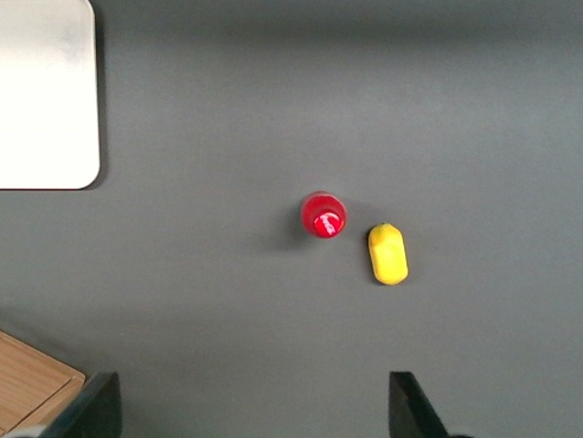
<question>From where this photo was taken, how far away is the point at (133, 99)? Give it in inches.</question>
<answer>approximately 24.6 inches</answer>
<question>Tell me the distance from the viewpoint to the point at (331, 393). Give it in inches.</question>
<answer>approximately 26.1 inches</answer>
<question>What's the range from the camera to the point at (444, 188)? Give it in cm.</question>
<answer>approximately 63.3 centimetres</answer>
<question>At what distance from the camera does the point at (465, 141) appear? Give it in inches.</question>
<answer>approximately 24.7 inches</answer>
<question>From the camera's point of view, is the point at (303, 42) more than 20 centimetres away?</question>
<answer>yes</answer>
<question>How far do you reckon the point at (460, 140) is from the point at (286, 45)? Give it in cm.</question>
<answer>approximately 26.9 centimetres</answer>
